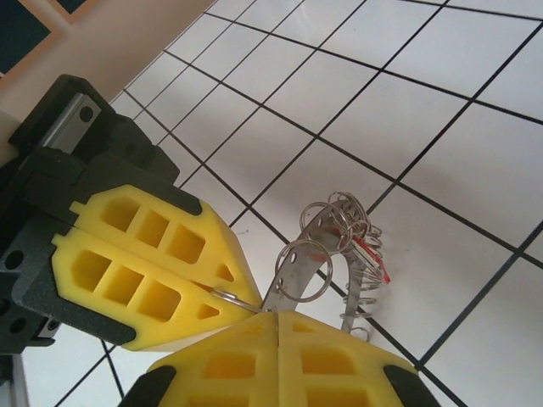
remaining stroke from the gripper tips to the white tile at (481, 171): 17 cm
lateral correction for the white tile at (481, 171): right
